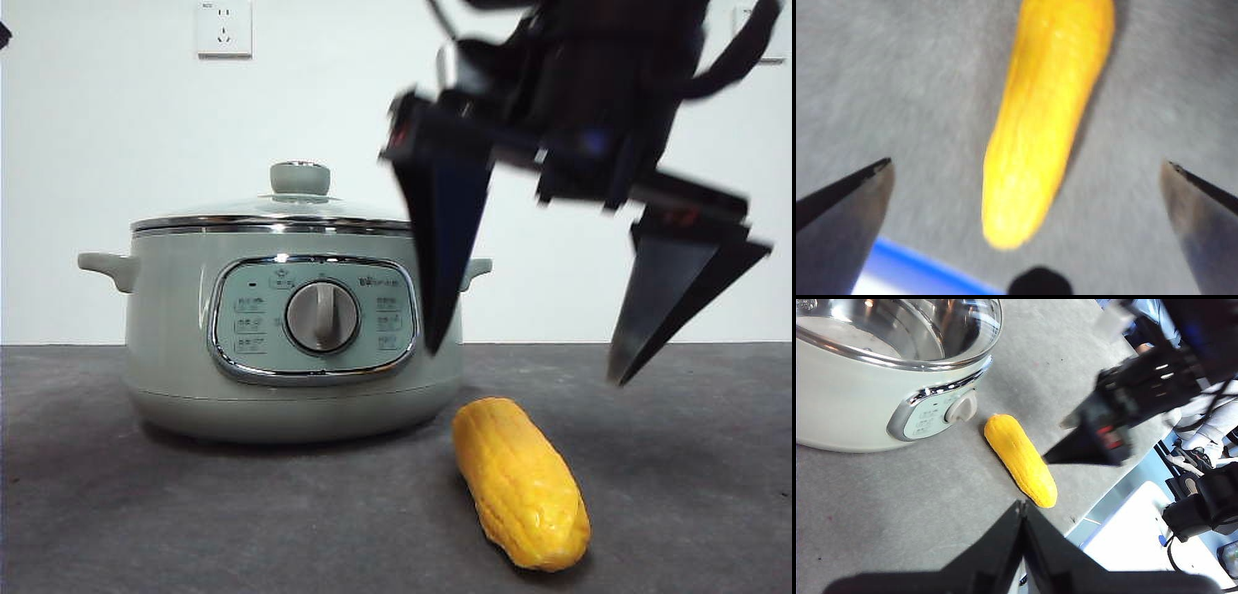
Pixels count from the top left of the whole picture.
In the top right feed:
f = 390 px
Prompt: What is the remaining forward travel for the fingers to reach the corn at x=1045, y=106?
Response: 0.038 m

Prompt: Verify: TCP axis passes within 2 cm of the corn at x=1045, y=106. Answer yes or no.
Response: yes

